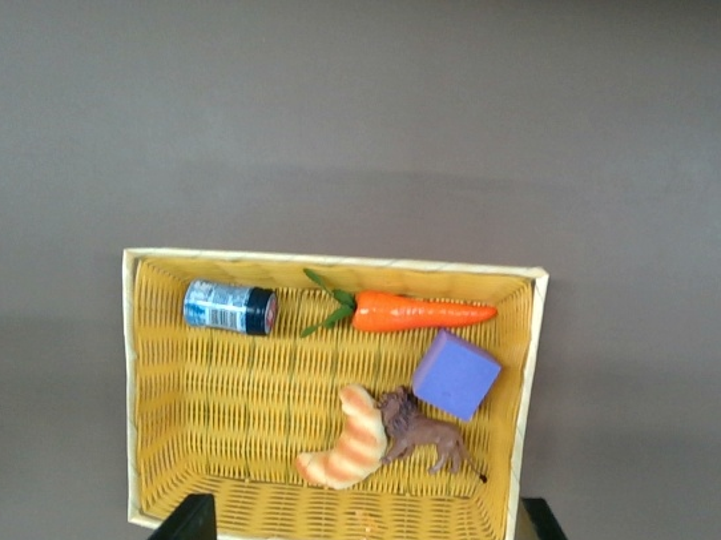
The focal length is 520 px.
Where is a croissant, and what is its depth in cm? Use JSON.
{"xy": [342, 466], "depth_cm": 52.4}
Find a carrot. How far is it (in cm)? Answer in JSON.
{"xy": [378, 311], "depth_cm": 49.8}
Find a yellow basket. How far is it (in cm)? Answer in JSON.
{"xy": [226, 405], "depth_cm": 55.3}
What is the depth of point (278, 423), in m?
0.55
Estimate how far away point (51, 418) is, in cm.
56.4
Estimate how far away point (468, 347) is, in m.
0.48
